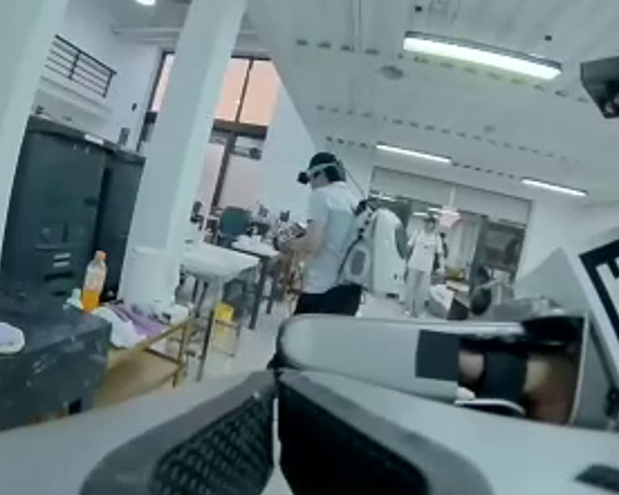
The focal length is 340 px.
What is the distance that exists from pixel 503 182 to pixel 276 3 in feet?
13.040

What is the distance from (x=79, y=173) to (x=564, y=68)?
3.577 metres

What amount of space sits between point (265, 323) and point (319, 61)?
9.264 ft

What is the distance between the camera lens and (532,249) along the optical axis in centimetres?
475.3

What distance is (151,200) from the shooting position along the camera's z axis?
1.617 metres

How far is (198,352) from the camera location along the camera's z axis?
6.382 feet

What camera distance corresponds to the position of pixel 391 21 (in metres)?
2.373

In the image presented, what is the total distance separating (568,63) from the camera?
2217 millimetres

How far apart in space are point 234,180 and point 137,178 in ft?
9.603

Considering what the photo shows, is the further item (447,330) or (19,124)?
(19,124)

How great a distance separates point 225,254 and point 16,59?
69.76 inches

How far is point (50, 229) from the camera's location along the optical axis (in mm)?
1242

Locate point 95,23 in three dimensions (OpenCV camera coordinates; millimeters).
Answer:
(-4559, -4765, 5462)

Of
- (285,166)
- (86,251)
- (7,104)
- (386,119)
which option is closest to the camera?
(7,104)

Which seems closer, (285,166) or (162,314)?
(162,314)

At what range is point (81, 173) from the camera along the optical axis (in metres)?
1.351

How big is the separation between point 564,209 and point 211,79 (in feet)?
17.382

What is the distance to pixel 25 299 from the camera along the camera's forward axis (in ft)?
1.891

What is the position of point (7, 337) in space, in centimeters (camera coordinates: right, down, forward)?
(-45.4, 15.1, 40.1)

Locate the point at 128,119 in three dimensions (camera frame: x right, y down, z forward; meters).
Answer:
(-3.924, -2.750, 6.410)

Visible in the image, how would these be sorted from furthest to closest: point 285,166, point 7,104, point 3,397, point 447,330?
point 285,166 → point 7,104 → point 3,397 → point 447,330

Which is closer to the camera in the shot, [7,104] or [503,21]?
[7,104]

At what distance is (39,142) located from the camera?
107.9 centimetres
